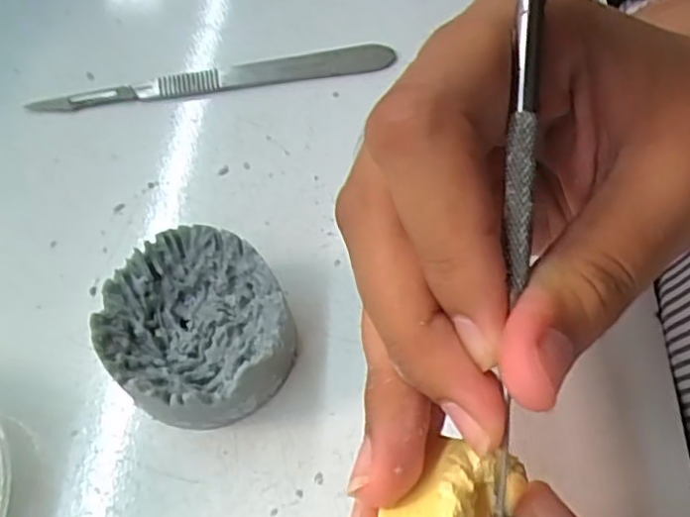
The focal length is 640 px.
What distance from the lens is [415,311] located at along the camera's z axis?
111 mm

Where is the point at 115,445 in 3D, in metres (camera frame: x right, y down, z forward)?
(-0.065, 0.053, 0.181)

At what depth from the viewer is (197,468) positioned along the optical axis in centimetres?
17.8

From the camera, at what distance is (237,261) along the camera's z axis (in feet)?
0.613

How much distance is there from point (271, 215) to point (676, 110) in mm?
130

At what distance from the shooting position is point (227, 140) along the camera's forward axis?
0.772 ft

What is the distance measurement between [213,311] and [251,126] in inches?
3.20

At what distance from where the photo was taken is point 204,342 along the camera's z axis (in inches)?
7.33

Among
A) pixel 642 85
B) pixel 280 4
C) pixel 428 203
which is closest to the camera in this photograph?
pixel 428 203

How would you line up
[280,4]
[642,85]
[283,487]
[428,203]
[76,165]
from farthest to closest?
[280,4]
[76,165]
[283,487]
[642,85]
[428,203]

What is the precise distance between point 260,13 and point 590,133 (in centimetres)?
29.4

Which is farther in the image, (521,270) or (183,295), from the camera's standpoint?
(183,295)

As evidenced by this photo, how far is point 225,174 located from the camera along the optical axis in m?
0.227

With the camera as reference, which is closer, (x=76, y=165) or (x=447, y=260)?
(x=447, y=260)

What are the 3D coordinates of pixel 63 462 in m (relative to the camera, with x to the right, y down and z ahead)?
(-0.079, 0.057, 0.180)

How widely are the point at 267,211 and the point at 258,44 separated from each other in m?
0.222

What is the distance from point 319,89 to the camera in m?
0.245

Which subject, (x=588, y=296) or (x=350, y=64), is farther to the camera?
(x=350, y=64)

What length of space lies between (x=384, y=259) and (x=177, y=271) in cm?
9.3

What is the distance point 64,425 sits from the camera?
184 millimetres

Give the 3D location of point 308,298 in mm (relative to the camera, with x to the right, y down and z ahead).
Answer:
(-11, 13, 203)

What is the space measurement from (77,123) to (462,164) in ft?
0.612

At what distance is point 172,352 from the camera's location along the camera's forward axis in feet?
0.603
